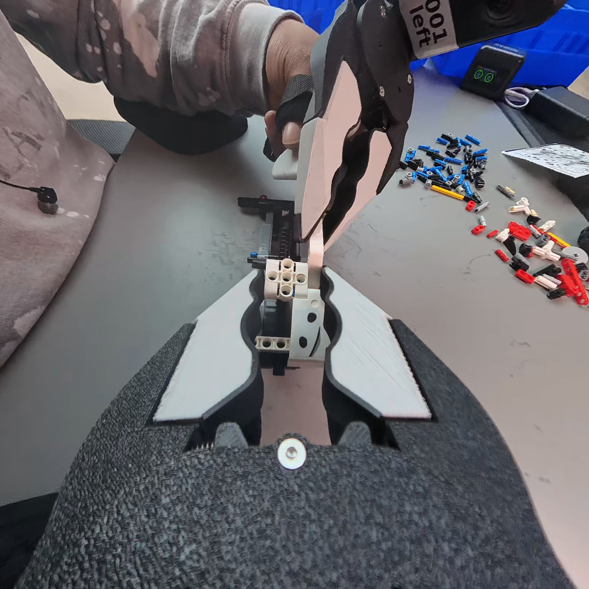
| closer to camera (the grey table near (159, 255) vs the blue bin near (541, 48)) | grey table |
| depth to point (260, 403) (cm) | 8 |
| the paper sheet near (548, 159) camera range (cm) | 33 |
